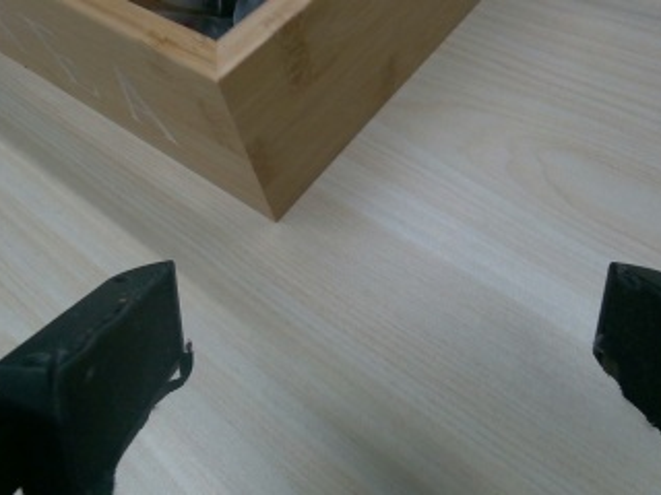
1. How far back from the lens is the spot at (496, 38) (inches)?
Depth: 9.0 in.
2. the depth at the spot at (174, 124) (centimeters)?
17.3 cm from the camera.
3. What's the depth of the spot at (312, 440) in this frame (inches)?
It's about 5.7 in away.
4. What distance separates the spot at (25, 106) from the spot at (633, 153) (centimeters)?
29.8 cm
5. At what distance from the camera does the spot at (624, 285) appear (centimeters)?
7.9 cm or so.
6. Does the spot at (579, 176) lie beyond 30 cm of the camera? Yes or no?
No.
